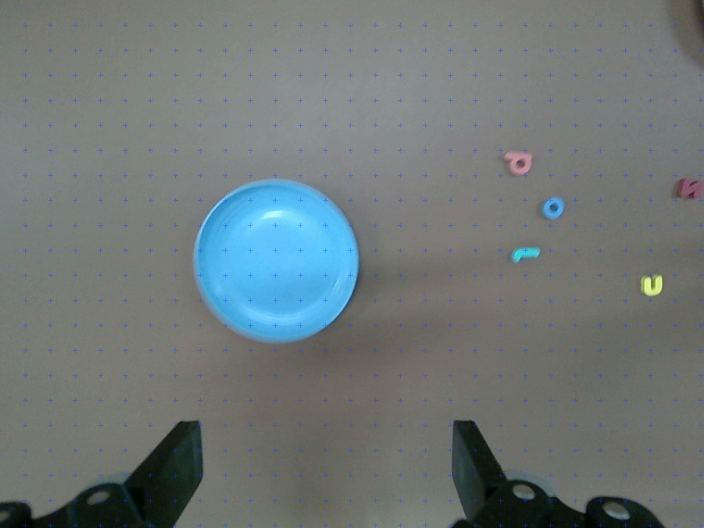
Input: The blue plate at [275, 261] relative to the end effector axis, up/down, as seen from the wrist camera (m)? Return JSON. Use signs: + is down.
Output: {"down_m": -0.039}
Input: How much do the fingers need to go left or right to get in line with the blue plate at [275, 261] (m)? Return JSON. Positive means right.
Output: {"right_m": -0.090}
